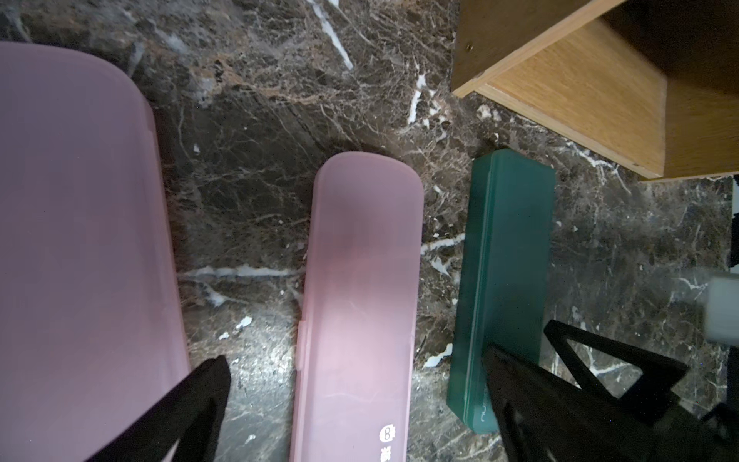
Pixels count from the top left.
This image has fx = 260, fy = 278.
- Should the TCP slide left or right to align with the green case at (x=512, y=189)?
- Right, as far as I can tell.
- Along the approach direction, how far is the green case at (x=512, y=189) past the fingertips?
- Roughly 5.0 inches ahead of the tips.
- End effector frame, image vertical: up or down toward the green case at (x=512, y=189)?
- Up, in its own frame.
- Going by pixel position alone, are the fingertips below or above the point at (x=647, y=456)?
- In the 2D image, the fingertips are above the point at (x=647, y=456).
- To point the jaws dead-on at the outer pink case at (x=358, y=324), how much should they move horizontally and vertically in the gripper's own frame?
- The sideways and vertical offset from the gripper's axis to the outer pink case at (x=358, y=324) is 0.1 inches left and 1.3 inches down.
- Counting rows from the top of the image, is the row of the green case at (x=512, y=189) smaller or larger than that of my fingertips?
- The row number is smaller for the green case at (x=512, y=189).
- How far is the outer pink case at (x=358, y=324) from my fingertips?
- Around 2.4 inches to the outer pink case at (x=358, y=324).
